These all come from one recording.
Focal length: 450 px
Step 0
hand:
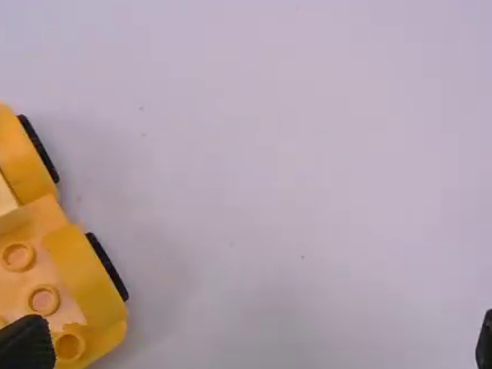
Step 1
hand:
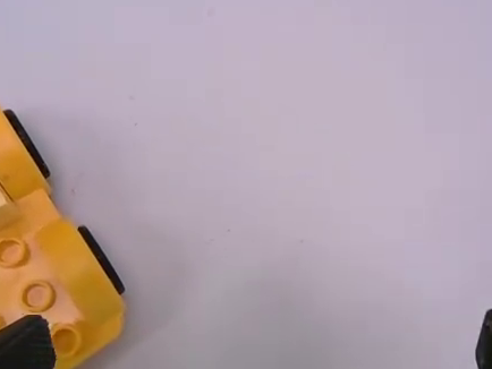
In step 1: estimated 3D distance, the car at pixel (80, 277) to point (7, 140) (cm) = 5
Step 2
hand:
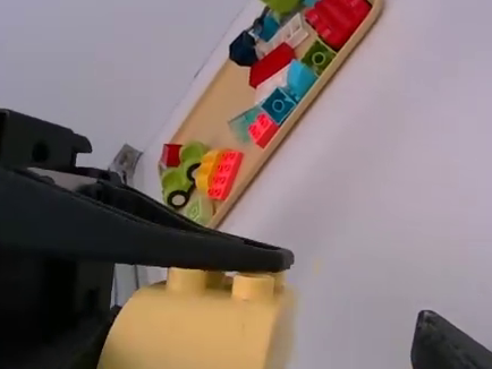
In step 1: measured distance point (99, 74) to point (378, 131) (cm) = 13
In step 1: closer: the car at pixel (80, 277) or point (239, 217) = car at pixel (80, 277)
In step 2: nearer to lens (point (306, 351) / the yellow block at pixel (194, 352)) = yellow block at pixel (194, 352)
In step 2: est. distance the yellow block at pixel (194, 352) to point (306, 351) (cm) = 29
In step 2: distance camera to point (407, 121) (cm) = 36
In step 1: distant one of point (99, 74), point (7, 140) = point (99, 74)
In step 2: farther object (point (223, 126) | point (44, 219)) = point (223, 126)
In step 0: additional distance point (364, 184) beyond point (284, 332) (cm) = 3
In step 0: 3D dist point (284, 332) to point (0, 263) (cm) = 10
